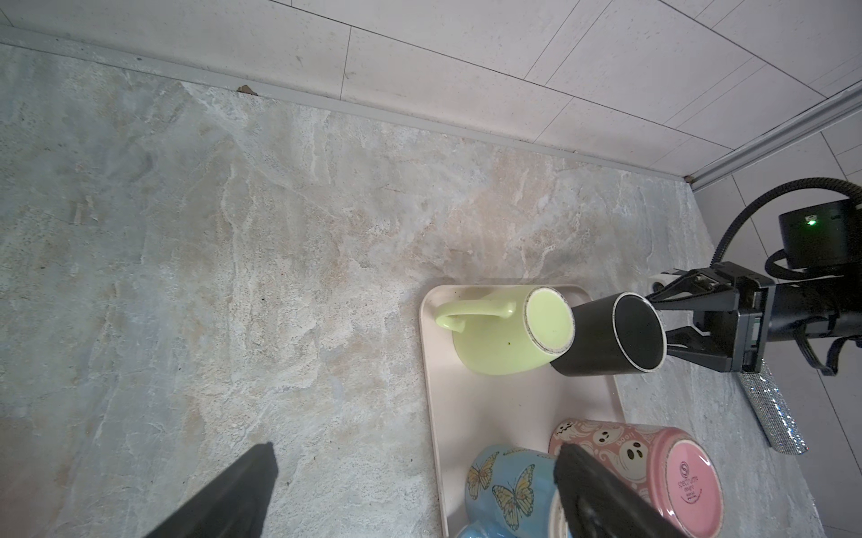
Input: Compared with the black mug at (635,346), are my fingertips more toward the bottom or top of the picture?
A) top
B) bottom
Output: B
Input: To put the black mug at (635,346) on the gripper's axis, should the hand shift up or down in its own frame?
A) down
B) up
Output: A
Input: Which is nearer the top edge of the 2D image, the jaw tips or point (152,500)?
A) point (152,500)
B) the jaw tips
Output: B
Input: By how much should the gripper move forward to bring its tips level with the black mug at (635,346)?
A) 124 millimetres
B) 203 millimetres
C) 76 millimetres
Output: B
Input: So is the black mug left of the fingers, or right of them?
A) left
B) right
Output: B
